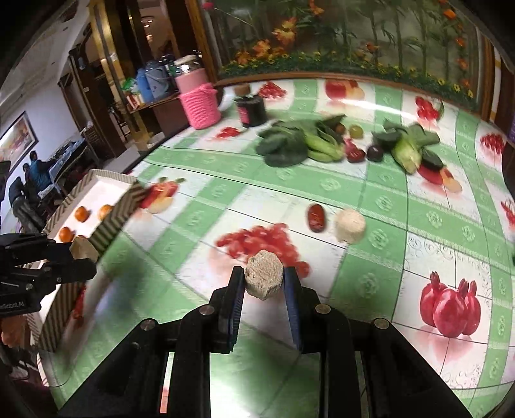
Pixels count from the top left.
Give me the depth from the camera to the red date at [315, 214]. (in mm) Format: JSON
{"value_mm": 177}
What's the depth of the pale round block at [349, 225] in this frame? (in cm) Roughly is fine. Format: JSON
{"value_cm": 16}
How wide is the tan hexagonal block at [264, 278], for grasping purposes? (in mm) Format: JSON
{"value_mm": 23}
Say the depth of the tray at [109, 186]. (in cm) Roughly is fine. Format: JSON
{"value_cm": 31}
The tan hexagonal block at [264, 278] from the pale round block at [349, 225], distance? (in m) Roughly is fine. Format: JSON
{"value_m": 0.09}
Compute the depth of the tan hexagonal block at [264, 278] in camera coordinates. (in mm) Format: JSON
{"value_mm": 112}
